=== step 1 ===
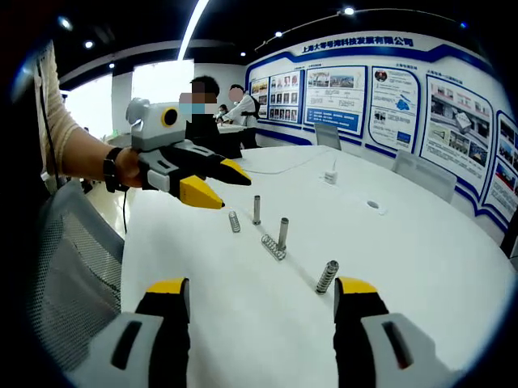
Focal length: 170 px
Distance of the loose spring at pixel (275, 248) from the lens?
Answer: The estimated depth of the loose spring at pixel (275, 248) from the camera is 10.7 inches.
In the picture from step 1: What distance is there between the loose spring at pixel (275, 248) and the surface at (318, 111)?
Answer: The 3D distance between the loose spring at pixel (275, 248) and the surface at (318, 111) comes to 108.5 inches.
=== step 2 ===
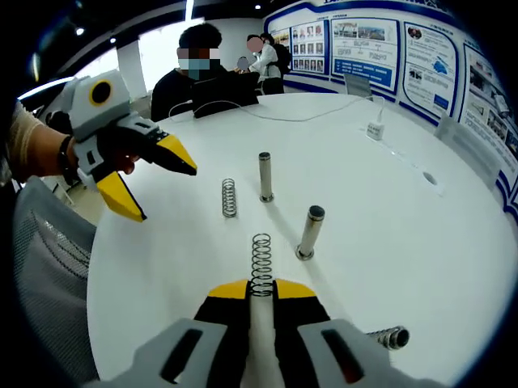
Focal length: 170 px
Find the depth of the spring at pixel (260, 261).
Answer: Along the camera's viewing axis, the spring at pixel (260, 261) is 5.7 inches out.
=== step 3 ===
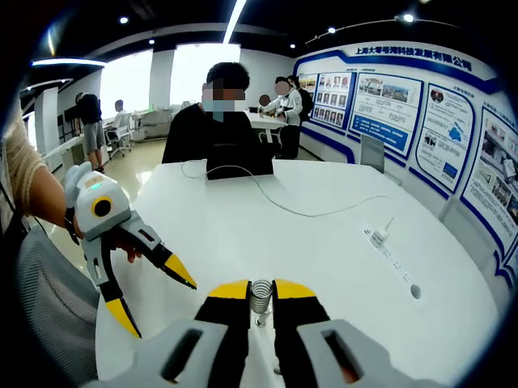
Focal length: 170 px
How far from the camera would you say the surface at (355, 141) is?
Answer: The camera depth at the surface at (355, 141) is 90.3 inches.
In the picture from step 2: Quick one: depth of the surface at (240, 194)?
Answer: The photo places the surface at (240, 194) at a depth of 8.1 inches.
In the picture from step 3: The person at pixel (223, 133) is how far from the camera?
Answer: Looking through the camera, the person at pixel (223, 133) is about 27.5 inches away.
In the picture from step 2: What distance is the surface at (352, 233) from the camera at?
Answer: The camera sees the surface at (352, 233) at a depth of 6.2 inches.
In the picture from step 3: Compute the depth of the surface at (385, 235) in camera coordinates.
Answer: Seen from the camera, the surface at (385, 235) lies at a depth of 12.3 inches.
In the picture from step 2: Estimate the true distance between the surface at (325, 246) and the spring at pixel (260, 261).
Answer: The surface at (325, 246) and the spring at pixel (260, 261) sit about 2.4 inches from each other.
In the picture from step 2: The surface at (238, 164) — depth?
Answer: The surface at (238, 164) is at a depth of 10.0 inches.
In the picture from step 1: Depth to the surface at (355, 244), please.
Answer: The range from the camera to the surface at (355, 244) is 11.0 inches.
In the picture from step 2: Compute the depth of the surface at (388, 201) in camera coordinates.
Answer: From where the picture was taken, the surface at (388, 201) is about 7.2 inches away.
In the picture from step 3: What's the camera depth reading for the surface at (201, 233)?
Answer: The camera's distance to the surface at (201, 233) comes out to 12.7 inches.
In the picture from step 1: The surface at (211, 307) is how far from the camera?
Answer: The surface at (211, 307) has a depth from the camera of 6.8 inches.
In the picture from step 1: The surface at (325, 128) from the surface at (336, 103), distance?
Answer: The straight-line distance between the surface at (325, 128) and the surface at (336, 103) is 25.7 inches.
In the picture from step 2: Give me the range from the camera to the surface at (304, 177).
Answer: The distance between the lens and the surface at (304, 177) is 8.8 inches.
